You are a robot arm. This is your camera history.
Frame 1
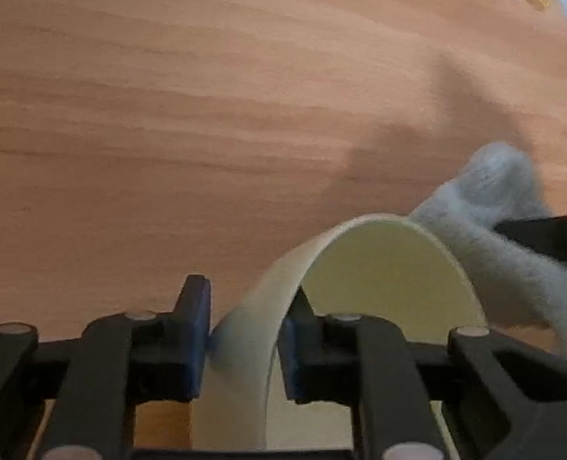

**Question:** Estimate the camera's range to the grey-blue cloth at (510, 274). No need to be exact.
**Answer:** 202 millimetres

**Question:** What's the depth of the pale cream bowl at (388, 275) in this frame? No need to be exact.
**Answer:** 173 millimetres

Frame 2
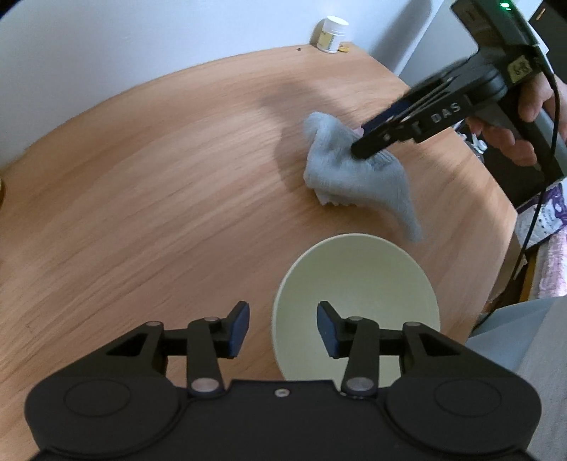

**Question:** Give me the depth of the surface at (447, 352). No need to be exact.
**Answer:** 68 millimetres

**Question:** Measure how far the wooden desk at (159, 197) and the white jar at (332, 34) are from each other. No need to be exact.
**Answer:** 367 millimetres

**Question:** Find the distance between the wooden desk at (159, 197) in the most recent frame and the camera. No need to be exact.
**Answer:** 192 millimetres

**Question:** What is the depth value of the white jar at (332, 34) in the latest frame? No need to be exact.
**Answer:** 314 millimetres

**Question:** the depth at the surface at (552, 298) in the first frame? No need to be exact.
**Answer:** 200 millimetres

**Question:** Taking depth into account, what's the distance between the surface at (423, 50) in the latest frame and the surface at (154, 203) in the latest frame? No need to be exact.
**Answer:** 639 millimetres

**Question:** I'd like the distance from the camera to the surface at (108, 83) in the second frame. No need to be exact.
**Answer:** 207 millimetres

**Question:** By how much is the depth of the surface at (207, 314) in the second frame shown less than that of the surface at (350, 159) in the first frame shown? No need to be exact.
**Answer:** 104 millimetres

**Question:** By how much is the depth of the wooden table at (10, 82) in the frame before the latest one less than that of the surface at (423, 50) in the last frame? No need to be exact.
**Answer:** 227 millimetres

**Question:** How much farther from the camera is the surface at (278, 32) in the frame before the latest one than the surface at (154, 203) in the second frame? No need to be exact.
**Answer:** 90 millimetres

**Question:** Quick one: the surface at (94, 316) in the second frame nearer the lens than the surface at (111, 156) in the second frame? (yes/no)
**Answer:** yes

